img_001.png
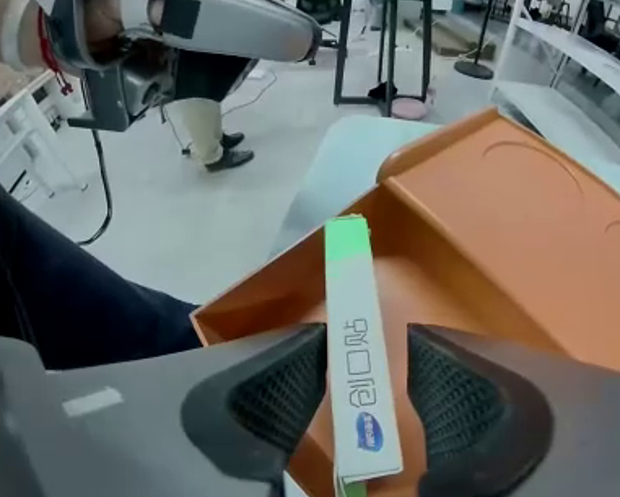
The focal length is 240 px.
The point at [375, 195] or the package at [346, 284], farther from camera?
the point at [375, 195]

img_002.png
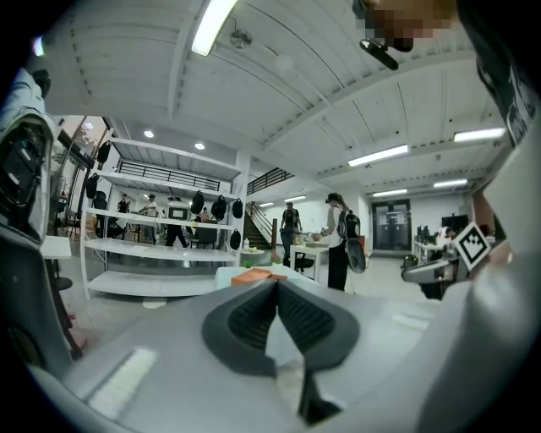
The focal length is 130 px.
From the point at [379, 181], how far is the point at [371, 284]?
143.1 inches

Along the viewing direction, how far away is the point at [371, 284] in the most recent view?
89.1 inches

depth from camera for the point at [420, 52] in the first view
74.6 inches

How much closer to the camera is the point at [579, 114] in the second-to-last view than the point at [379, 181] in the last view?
115.3 inches

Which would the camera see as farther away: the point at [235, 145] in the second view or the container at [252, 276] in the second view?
the point at [235, 145] in the second view

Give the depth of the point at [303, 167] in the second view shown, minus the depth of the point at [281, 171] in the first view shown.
90.5 inches

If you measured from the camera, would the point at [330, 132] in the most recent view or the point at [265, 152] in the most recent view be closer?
the point at [330, 132] in the most recent view

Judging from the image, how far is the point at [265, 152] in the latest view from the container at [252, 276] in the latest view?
108.9 inches

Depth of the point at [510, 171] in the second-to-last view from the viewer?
4.7 inches

